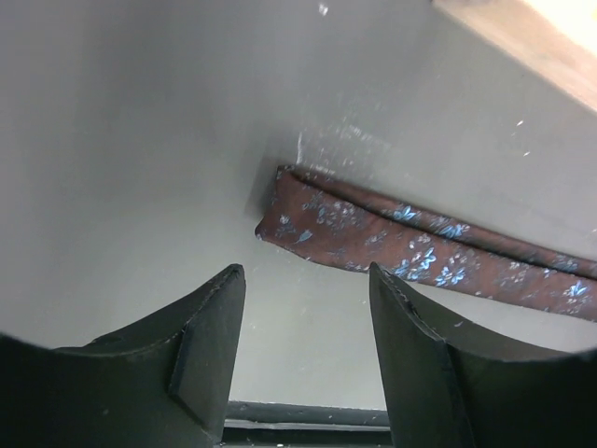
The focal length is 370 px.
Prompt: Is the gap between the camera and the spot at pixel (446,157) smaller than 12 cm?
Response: No

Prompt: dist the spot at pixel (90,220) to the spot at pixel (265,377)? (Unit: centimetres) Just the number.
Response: 14.4

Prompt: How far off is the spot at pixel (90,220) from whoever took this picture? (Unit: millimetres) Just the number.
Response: 164

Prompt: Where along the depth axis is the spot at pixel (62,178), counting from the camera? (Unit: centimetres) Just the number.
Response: 15.4

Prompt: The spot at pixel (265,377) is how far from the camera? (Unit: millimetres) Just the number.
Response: 236

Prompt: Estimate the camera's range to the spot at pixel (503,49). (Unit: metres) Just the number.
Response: 0.184

